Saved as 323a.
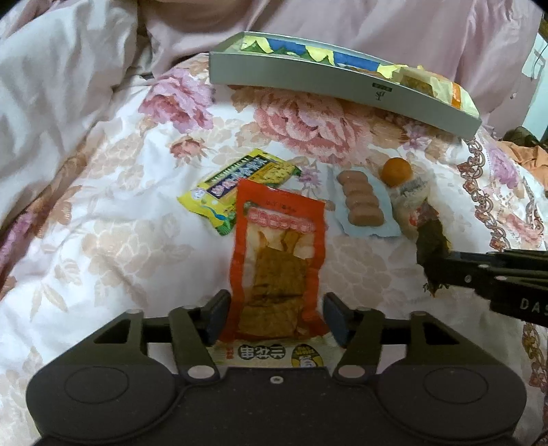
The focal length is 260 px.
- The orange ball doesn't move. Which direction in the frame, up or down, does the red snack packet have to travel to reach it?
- Up
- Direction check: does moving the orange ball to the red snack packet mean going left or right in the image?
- Left
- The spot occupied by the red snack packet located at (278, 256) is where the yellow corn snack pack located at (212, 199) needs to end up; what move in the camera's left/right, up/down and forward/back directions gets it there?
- 54 millimetres to the right, 44 millimetres down, 25 millimetres back
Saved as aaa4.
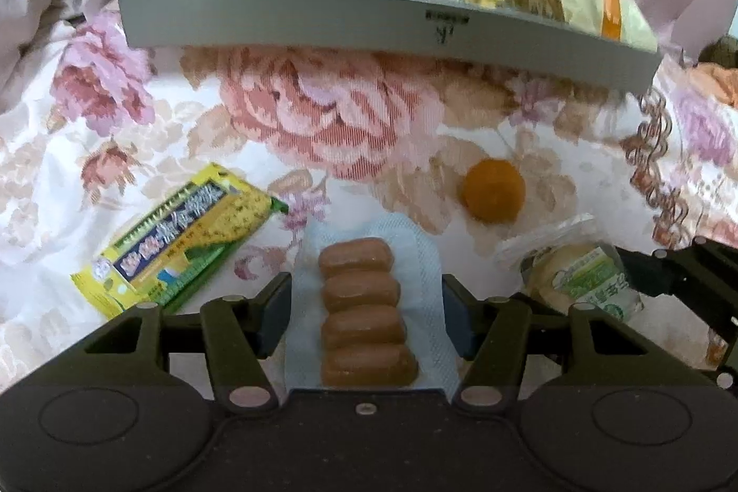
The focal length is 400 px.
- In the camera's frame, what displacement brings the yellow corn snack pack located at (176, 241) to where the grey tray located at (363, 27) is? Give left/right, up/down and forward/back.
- 89 millimetres to the right, 108 millimetres up, 19 millimetres forward
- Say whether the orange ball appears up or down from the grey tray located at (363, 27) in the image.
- Down
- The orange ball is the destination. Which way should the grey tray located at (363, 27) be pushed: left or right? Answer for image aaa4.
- Right
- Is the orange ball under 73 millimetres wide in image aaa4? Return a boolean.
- True
